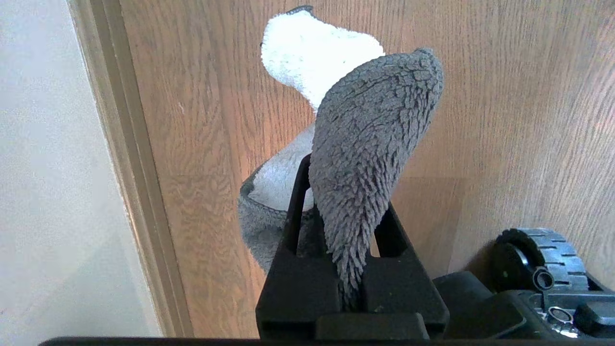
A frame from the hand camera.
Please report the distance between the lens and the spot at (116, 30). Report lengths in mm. 391 mm
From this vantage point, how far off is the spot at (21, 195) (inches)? 11.2 in
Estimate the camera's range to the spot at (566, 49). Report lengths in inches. 16.2 in
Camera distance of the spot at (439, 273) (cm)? 56.6 cm
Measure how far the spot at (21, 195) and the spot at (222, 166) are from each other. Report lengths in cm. 24.3 cm
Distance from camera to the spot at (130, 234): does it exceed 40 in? no
